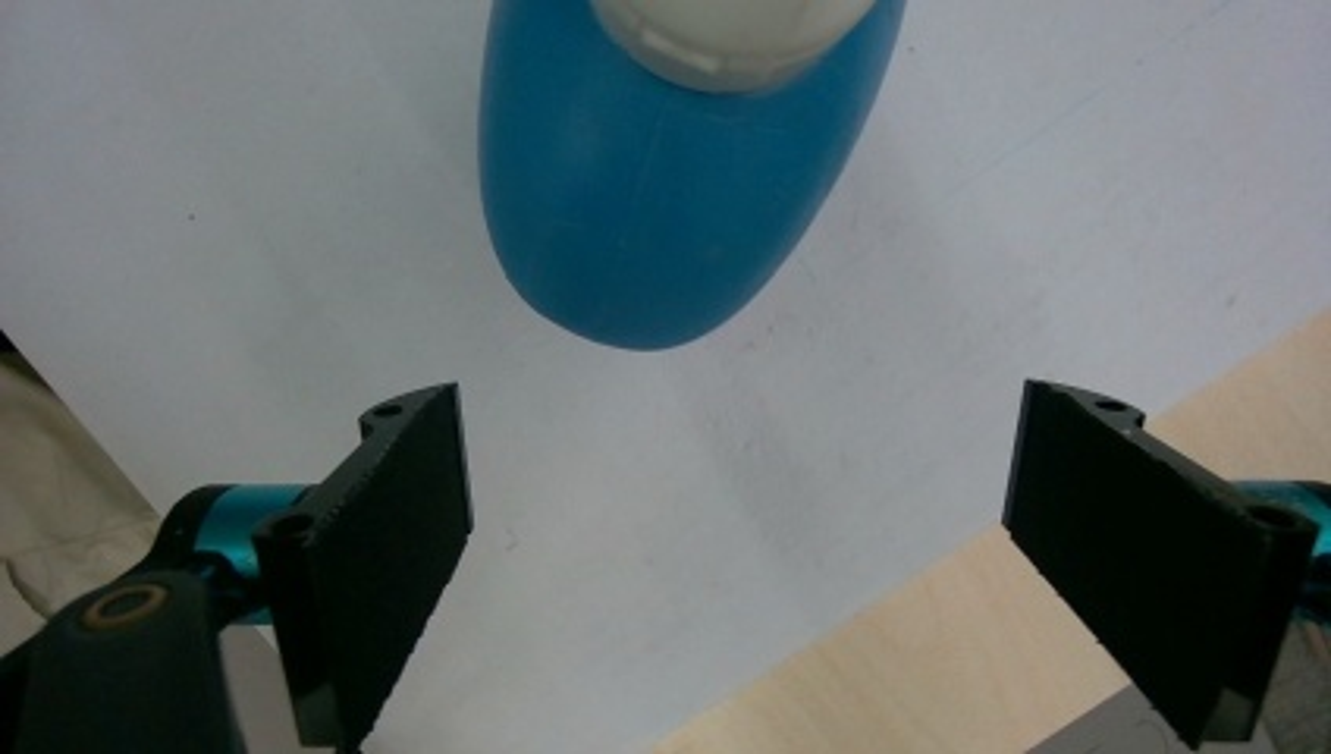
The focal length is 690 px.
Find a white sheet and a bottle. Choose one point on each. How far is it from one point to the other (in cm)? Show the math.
White sheet: pixel (237, 202), depth: about 23.8 cm
Bottle: pixel (682, 174), depth: about 8.2 cm
Difference across the image: about 15.7 cm
Depth difference = 23.8 - 8.2 = 15.6 cm
Straight-line distance = sqrt(difference across the image^2 + depth difference^2) = sqrt(15.7^2 + 15.6^2) = 22.1 cm
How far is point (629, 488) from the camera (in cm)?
26.3
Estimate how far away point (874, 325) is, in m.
0.26
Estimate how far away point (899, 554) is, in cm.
27.4
